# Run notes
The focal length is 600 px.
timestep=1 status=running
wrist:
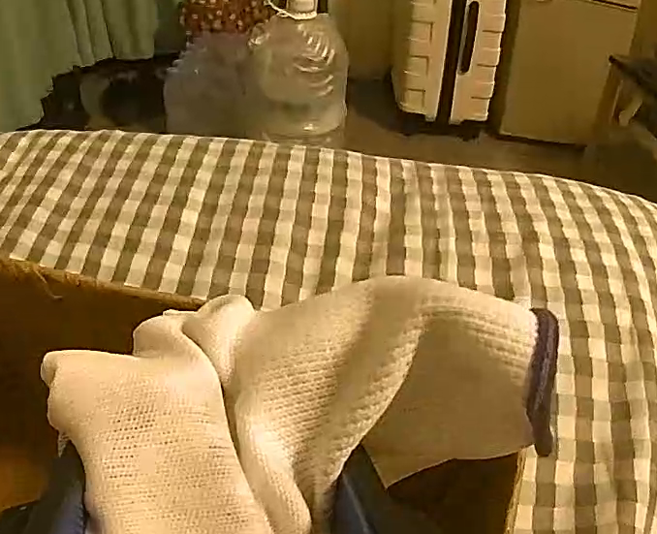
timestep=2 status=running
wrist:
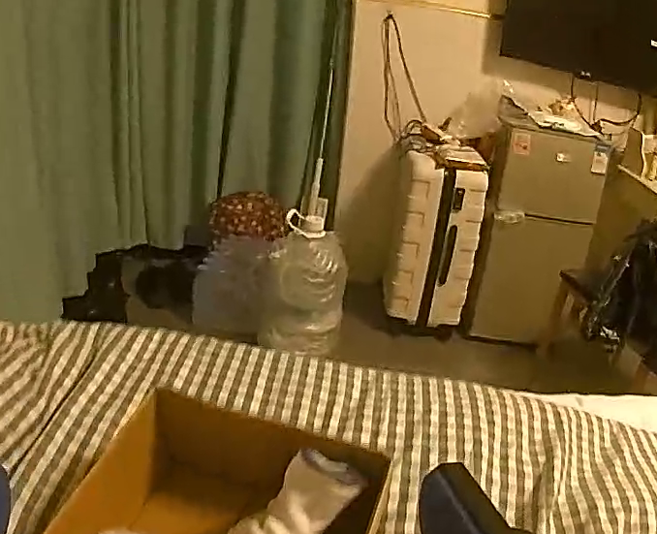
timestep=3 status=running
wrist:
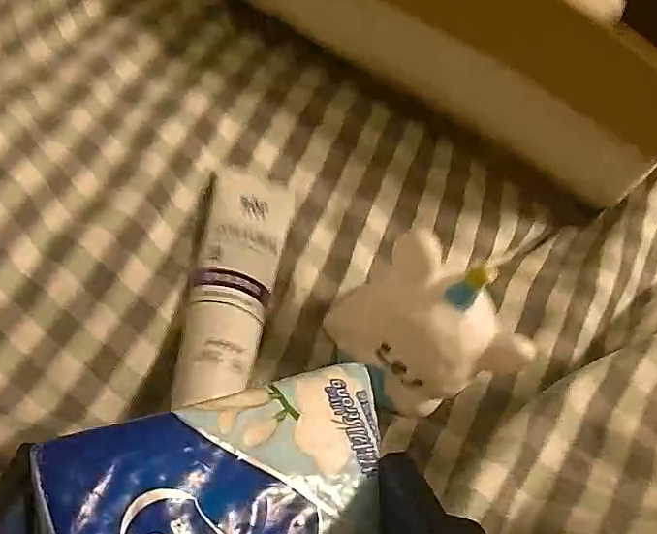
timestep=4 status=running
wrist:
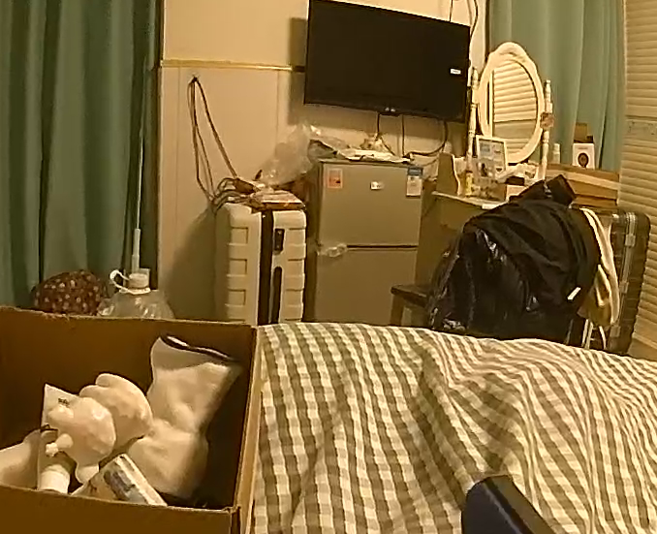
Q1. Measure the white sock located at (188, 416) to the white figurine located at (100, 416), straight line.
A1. Approximately 66 millimetres

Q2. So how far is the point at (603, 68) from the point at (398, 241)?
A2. Approximately 1560 millimetres

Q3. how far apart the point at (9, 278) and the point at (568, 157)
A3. Approximately 2590 millimetres

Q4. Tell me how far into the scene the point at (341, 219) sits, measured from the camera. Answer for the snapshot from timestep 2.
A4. Approximately 2459 millimetres

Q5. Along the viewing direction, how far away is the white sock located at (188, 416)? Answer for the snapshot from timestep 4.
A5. Approximately 396 millimetres

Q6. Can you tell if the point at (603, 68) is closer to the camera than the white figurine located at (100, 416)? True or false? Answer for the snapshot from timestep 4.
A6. False

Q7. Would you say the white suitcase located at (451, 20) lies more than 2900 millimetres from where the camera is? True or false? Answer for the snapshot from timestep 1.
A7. False

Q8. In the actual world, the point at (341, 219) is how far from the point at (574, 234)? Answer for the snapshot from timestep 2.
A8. Approximately 943 millimetres

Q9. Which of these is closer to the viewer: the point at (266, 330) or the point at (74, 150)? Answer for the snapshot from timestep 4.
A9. The point at (266, 330)

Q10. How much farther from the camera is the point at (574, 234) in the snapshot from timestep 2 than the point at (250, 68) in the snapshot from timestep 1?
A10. 565 millimetres

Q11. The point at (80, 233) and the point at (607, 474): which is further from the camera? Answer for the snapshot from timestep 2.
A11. The point at (80, 233)

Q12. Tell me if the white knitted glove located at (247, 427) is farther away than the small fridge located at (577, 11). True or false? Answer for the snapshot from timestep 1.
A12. False

